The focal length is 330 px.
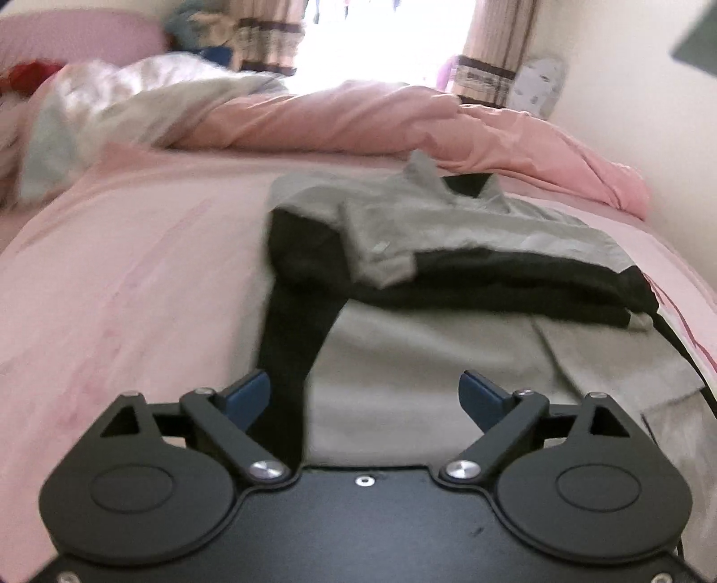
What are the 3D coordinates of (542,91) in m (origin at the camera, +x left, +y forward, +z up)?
(-1.355, 1.941, 1.517)

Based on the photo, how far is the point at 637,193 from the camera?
0.786 meters

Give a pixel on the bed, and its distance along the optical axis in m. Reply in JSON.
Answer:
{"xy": [134, 268], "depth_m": 0.277}

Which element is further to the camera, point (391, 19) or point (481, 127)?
point (391, 19)

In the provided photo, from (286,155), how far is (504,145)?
0.540 m

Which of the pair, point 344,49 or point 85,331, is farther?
point 344,49

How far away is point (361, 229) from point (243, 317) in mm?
150

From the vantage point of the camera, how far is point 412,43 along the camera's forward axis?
8.187 feet

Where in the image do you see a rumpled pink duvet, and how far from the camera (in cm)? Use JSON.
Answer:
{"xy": [358, 120], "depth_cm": 61.2}

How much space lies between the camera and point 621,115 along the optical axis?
4.407ft

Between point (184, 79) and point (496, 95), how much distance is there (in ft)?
7.277

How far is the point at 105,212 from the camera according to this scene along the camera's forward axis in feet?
1.106

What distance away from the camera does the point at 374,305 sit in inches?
10.16

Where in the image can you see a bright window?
[385,40]

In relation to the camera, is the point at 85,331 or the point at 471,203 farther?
the point at 471,203

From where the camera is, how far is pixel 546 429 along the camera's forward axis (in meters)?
0.081

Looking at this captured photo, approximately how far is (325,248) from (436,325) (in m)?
0.126

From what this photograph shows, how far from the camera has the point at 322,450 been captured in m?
0.160

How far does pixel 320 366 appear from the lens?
206 mm

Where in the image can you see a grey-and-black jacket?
(448, 250)

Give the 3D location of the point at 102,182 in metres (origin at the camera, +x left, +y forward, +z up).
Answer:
(0.421, 0.389, 0.172)
